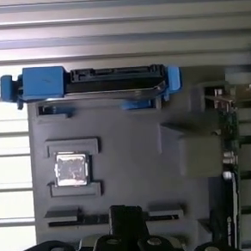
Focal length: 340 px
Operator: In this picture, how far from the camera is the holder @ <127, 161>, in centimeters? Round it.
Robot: ~37 cm
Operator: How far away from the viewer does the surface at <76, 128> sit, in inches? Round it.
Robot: ~14 in
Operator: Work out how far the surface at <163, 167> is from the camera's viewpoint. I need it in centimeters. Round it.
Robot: ~38 cm
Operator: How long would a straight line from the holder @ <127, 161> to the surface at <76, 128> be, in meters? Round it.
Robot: ~0.07 m
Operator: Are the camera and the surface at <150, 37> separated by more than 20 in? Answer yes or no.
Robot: no
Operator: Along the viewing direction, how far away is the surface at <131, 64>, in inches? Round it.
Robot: ~15 in
